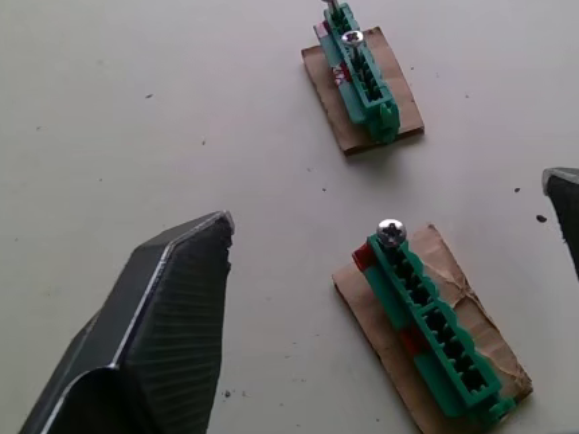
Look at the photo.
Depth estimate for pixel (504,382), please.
~4.6 in.
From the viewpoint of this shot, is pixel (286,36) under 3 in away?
No.
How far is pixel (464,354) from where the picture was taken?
~4.5 in.
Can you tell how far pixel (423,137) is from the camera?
~5.9 in.
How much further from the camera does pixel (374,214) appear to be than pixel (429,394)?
~0.9 in.
